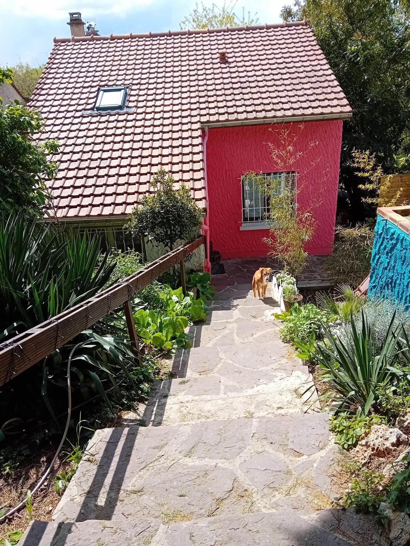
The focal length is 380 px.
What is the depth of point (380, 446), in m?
2.561
